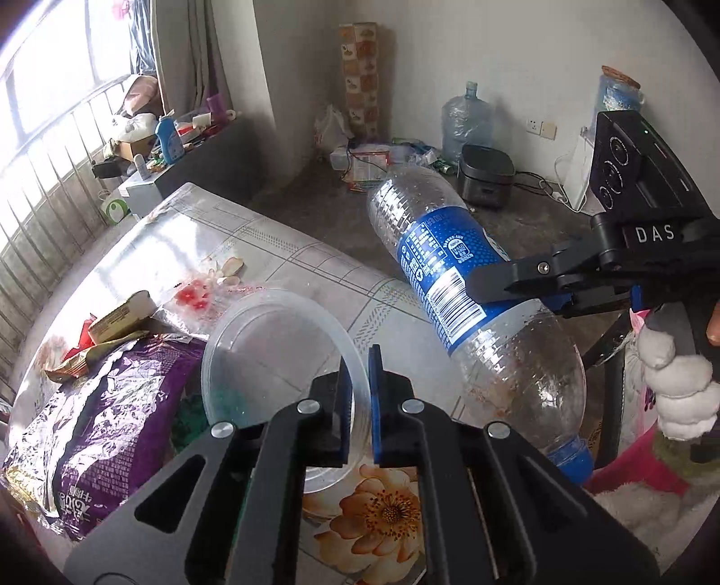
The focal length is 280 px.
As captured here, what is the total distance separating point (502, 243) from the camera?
3.109ft

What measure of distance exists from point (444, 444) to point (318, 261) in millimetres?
228

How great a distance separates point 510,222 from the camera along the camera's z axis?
40.56 inches

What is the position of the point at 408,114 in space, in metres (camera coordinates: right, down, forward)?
(0.270, -1.021, 1.394)

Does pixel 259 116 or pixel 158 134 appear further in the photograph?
pixel 259 116

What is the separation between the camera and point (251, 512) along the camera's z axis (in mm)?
37

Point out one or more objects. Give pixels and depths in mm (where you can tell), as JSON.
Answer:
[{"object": "bench", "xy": [279, 252], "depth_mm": 282}, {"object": "clear round plastic container", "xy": [279, 356]}]

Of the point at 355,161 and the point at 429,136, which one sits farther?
the point at 429,136

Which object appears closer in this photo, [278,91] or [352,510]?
[352,510]

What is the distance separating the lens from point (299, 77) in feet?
3.552

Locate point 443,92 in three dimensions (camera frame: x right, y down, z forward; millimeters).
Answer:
(443, -1077, 1204)

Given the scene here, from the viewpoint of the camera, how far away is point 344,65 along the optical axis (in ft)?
3.619

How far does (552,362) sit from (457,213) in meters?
0.102

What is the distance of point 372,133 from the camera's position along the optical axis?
4.765 feet

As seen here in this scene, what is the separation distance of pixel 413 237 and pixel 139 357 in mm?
206

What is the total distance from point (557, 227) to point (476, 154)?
0.496m

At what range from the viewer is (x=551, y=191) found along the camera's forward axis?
1.198 m

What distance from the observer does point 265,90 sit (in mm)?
987
